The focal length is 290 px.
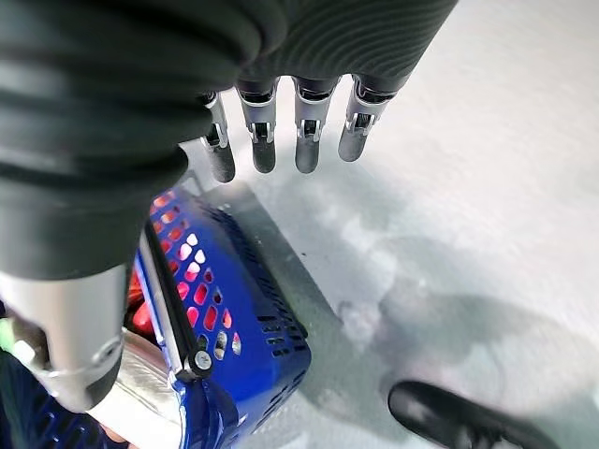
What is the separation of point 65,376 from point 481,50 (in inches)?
30.47

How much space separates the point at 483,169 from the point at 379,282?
266mm

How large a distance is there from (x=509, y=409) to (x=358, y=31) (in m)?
0.561

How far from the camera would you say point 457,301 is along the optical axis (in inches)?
19.17

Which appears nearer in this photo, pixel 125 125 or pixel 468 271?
pixel 125 125

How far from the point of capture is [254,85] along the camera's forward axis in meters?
0.113

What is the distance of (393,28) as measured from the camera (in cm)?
7.0

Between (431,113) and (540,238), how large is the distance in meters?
0.292

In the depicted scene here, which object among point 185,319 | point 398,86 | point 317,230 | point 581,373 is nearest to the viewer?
point 398,86

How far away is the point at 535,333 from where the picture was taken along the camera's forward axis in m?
0.440

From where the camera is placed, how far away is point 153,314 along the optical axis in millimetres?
207

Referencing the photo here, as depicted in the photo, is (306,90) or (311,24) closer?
(311,24)

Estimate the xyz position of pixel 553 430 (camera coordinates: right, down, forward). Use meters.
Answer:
(0.372, 0.268, 0.406)

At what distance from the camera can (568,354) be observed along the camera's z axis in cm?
41.8

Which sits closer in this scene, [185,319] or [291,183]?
[185,319]

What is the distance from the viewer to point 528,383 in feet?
1.405

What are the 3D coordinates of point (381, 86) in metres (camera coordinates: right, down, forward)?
(0.036, -0.057, 0.112)

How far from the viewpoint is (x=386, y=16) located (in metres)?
0.065

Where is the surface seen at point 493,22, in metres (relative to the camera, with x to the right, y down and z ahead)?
(0.410, -0.424, 0.582)

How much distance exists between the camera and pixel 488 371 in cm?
45.0

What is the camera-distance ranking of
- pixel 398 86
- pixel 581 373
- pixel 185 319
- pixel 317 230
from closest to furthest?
pixel 398 86 → pixel 185 319 → pixel 581 373 → pixel 317 230

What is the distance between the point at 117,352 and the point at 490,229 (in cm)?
57.0

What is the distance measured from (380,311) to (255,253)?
284mm
